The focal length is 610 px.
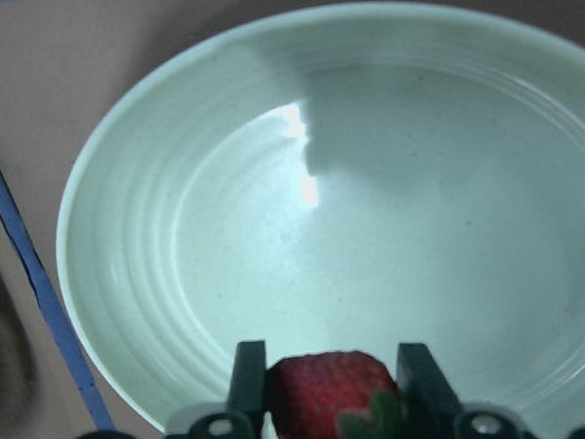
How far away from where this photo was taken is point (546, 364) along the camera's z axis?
0.674ft

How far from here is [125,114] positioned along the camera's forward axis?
15.2cm

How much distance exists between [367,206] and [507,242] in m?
0.043

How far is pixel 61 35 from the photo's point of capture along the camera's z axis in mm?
170

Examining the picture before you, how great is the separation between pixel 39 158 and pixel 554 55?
0.504ft

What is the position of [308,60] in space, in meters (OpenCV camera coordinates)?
(0.004, -0.039, 0.147)

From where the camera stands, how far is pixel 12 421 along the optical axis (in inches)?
11.45

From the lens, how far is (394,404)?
0.421ft

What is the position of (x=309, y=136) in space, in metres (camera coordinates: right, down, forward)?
(0.005, -0.023, 0.168)

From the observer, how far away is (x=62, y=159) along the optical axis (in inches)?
7.67

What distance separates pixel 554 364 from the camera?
0.204m

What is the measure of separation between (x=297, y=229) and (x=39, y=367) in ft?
0.480

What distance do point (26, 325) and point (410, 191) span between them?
16.7 cm

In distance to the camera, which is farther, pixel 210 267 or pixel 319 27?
pixel 210 267

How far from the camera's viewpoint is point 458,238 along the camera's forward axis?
18.3cm

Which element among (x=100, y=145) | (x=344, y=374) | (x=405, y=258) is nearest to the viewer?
(x=344, y=374)

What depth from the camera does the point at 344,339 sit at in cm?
21.5

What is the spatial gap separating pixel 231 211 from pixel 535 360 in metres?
0.115

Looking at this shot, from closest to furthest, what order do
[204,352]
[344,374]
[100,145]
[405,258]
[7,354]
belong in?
[344,374], [100,145], [405,258], [204,352], [7,354]

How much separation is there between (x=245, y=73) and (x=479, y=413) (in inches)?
3.69

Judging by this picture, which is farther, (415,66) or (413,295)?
(413,295)

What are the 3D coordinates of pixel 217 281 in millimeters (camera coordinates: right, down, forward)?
(-26, 21, 206)
